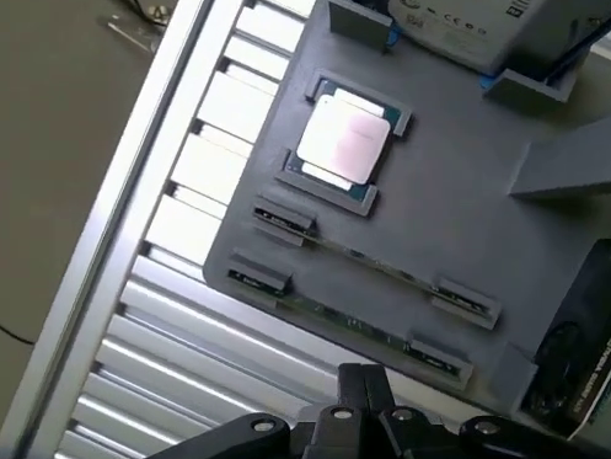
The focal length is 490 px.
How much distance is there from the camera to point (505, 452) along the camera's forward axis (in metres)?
0.092

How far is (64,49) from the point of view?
1.199 meters

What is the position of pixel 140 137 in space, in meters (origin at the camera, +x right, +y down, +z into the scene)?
(-0.098, -0.055, 0.292)

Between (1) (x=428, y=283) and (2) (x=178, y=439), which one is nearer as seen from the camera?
(1) (x=428, y=283)

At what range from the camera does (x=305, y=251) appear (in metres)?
0.281

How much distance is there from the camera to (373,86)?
0.904 feet

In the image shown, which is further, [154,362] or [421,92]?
[154,362]

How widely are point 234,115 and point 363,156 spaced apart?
83 mm

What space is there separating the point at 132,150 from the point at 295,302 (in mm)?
134

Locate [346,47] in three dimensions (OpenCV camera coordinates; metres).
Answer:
(0.023, -0.103, 0.276)

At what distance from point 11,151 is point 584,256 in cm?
131.9

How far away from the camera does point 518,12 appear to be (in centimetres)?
19.8

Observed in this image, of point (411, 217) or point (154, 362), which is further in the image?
point (154, 362)

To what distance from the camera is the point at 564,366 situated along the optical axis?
0.711 ft

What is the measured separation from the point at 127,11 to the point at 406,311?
0.619 m

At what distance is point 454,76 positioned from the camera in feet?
0.891

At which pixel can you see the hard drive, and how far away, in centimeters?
(546, 35), 20.4 centimeters

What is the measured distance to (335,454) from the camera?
0.088 meters
